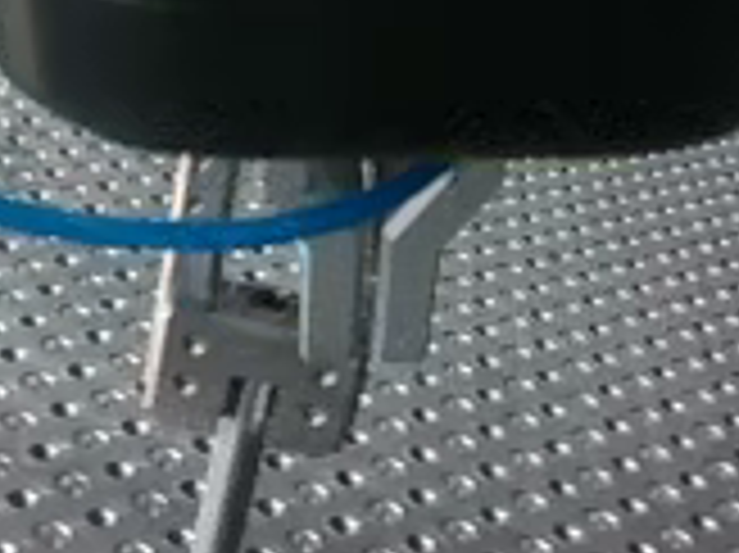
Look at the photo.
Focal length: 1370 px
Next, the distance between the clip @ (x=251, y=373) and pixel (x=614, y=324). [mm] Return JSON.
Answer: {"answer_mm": 312}
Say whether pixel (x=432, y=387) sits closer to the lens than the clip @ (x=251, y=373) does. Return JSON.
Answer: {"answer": false}
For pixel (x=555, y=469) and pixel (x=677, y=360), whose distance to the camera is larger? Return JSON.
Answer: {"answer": "pixel (x=677, y=360)"}
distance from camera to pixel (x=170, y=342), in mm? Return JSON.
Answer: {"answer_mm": 194}
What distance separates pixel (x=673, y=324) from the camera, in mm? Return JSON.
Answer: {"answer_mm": 503}
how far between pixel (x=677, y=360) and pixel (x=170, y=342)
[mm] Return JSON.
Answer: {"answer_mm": 316}
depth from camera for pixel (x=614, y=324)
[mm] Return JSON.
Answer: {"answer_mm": 492}
